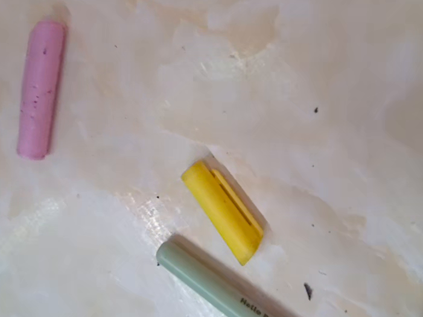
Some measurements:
I'd like to know the distance between the spot at pixel (18, 194) and the spot at pixel (420, 286). Measure in centimetres. 18.2
What's the depth to the spot at pixel (420, 286)? Measure in centimetres. 15.5
Estimate how far from the lens the spot at pixel (18, 194) is. Measure in centimetres. 19.7
